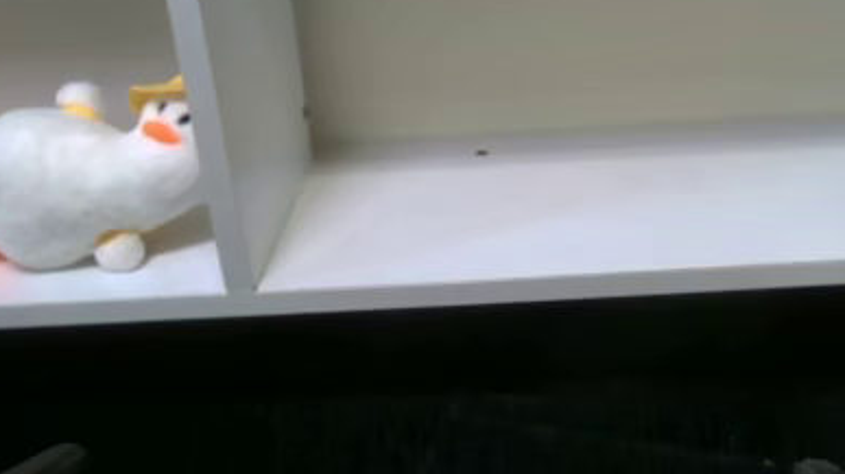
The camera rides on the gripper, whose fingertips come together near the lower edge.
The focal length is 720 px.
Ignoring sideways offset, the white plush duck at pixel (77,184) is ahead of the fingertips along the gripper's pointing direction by 8.4 inches.
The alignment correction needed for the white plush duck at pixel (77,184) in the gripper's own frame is 6.5 inches to the left and 2.0 inches down.
